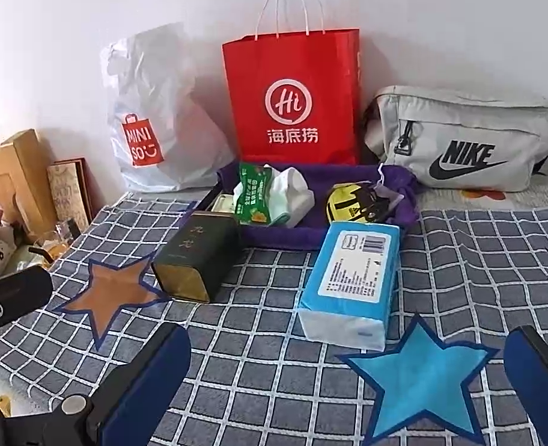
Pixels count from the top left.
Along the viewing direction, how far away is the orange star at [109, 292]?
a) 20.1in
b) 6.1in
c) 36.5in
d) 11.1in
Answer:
a)
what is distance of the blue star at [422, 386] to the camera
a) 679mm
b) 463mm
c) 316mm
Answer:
c)
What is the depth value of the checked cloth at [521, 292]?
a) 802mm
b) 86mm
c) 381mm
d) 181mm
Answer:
c)
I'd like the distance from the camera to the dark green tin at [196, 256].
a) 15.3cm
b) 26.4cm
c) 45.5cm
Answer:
c)
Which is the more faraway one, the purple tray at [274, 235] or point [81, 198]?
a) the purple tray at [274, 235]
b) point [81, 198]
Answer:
b)
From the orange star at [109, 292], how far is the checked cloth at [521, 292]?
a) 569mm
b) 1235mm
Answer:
a)
